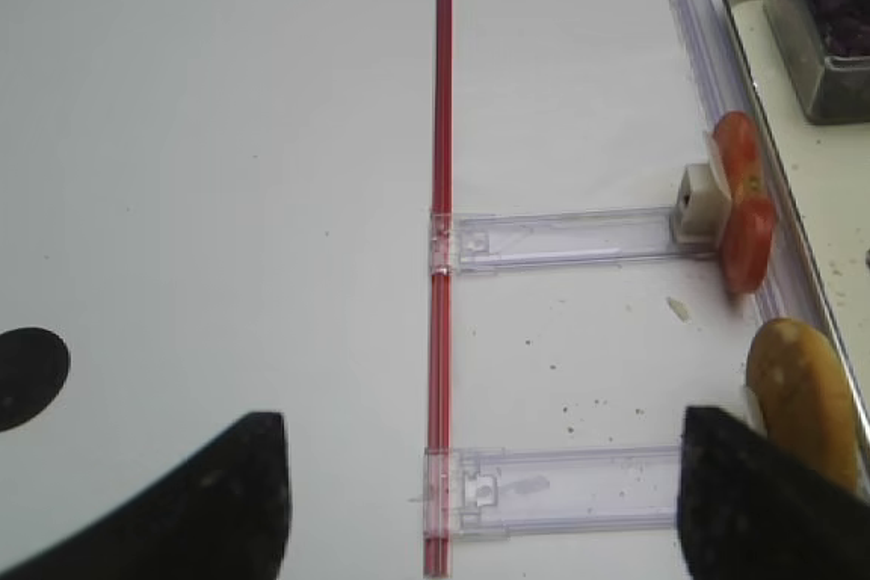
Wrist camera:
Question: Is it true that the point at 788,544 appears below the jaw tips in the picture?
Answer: yes

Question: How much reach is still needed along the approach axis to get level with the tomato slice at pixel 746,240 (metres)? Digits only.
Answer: 0.223

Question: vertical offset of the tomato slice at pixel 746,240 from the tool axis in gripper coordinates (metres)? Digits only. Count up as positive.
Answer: -0.033

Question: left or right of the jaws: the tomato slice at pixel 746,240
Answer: right

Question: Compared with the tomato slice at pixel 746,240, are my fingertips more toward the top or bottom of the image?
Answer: bottom

